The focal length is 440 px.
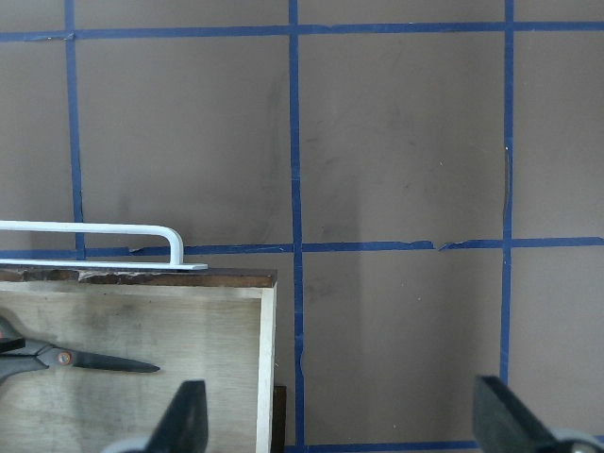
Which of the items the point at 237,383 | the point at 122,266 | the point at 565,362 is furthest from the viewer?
the point at 565,362

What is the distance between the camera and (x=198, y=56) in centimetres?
47.7

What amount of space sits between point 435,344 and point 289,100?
325 mm

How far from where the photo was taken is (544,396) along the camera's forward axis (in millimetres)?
511

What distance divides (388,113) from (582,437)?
17.61 inches

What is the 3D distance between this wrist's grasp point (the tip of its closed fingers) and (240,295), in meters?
0.18

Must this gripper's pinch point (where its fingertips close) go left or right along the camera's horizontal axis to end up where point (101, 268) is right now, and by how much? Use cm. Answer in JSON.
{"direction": "left", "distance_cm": 16.5}

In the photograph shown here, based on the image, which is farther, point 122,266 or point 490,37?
point 490,37

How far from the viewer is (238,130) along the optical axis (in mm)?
484

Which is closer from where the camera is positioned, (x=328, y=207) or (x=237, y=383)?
(x=237, y=383)

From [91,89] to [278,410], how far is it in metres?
0.41

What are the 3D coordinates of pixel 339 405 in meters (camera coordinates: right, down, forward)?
(0.037, 0.212, 0.509)

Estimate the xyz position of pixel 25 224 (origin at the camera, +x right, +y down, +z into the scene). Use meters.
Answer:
(-0.220, 0.000, 0.338)

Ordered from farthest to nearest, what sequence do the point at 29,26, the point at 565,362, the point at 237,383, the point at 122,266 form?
the point at 565,362 → the point at 29,26 → the point at 237,383 → the point at 122,266

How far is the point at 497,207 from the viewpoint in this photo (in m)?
0.49

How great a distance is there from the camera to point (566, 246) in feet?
1.64

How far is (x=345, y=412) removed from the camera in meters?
0.51

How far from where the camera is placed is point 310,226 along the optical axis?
19.41 inches

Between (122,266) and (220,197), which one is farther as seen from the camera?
(220,197)

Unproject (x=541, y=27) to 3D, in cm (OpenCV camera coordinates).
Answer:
(25.8, -21.7, 47.9)

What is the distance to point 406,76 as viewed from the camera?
481mm

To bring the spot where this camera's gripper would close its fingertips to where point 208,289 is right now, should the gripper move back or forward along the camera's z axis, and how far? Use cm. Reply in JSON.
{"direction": "forward", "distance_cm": 15.6}

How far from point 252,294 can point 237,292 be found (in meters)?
0.02

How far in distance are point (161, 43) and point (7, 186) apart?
0.773 ft

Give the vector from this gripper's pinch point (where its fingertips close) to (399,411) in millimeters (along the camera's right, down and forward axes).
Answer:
(97, 160, 350)

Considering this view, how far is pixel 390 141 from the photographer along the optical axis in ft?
1.60

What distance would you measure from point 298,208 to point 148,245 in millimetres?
175
